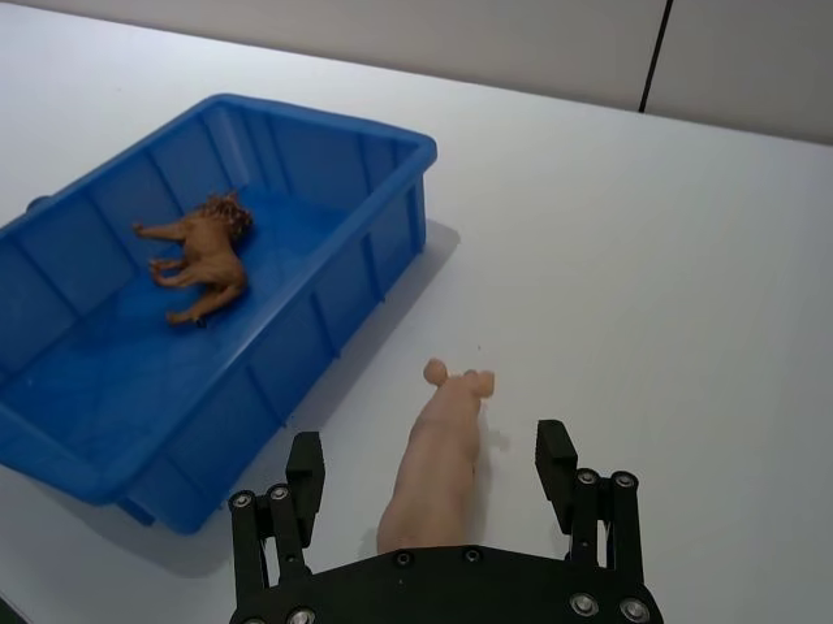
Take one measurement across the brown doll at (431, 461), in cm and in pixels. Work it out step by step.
Physical size: about 2.7 cm
Opposite edges: (404, 455), (473, 471)
Size in the image = sqrt((473 - 404)^2 + (471 - 455)^2) = 71 px
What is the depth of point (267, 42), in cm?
58.1
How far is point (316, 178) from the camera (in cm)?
35.4
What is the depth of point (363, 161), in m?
0.322
